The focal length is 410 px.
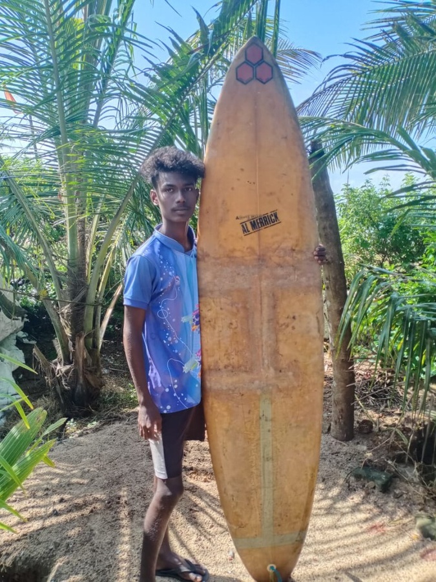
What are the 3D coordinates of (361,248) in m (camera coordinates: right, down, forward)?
(1.89, -0.56, 5.44)

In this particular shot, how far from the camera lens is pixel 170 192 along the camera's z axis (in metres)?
1.62

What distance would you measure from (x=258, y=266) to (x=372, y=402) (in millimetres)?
2246

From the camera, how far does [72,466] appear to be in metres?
2.96

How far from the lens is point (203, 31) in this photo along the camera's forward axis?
7.65 feet

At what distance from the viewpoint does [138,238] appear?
146 inches

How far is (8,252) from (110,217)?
90cm

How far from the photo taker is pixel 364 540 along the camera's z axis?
2.10 m

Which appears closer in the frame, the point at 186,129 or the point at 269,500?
the point at 269,500

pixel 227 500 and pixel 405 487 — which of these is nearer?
pixel 227 500

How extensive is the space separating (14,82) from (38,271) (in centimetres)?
152

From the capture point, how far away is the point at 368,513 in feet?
7.59

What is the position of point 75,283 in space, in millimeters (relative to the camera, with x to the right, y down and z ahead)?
(-1369, -72, 3979)

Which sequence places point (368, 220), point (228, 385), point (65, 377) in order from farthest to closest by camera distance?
1. point (368, 220)
2. point (65, 377)
3. point (228, 385)

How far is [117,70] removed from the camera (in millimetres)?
3047

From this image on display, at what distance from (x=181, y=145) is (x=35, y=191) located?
142 centimetres

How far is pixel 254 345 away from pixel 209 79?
1.83 m

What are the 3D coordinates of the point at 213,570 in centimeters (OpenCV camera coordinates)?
(-2, 130, 193)

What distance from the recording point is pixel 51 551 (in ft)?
6.82

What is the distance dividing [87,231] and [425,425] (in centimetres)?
333

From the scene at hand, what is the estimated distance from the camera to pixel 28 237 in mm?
3699

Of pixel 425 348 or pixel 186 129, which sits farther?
pixel 186 129

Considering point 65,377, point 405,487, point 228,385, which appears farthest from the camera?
point 65,377
